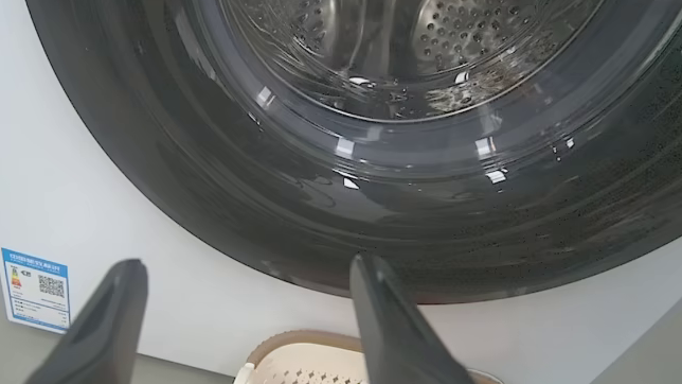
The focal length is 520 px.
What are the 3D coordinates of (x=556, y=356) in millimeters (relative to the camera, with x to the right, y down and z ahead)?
(188, 146, 493)

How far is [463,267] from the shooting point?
1.256ft

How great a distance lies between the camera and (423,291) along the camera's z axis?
1.283 ft

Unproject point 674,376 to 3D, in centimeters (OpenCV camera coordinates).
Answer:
(45.7, 25.5, 78.8)

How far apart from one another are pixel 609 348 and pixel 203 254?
0.36 meters

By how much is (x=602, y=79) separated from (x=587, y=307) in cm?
19.7

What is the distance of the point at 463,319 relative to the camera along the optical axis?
469mm

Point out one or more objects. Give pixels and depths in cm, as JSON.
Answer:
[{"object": "washing machine", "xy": [47, 169], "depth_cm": 38.6}]

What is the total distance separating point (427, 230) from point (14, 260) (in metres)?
0.38

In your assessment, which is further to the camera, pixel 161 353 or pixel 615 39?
pixel 161 353

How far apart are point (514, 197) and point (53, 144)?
34.2cm

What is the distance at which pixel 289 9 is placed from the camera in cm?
35.3

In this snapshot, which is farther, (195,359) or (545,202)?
(195,359)

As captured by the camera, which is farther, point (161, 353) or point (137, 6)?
point (161, 353)

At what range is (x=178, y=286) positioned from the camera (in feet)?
1.51

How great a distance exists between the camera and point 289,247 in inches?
15.21

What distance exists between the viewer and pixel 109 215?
413 millimetres

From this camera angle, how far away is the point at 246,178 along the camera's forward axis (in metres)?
0.37
